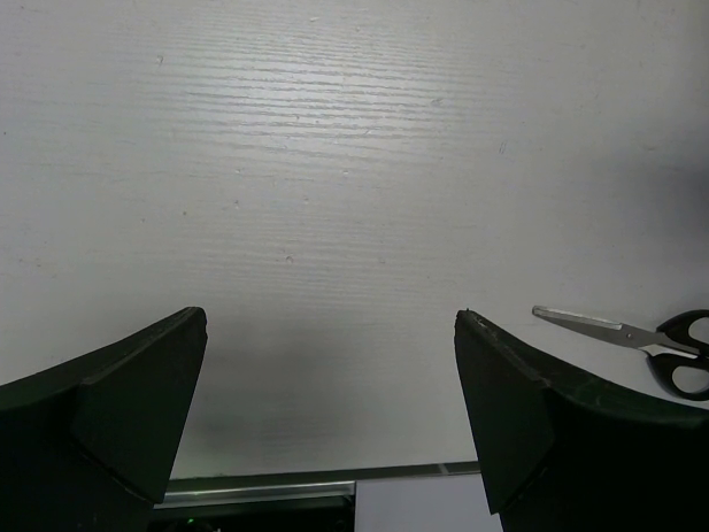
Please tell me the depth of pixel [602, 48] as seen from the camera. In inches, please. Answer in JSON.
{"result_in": 10.8}
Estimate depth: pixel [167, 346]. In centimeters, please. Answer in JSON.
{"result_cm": 11.8}
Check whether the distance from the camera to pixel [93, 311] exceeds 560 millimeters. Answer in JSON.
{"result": false}
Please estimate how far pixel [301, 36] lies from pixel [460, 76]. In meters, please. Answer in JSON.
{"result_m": 0.092}
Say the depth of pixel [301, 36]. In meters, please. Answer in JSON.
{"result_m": 0.241}
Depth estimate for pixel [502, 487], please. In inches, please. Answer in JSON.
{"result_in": 4.1}
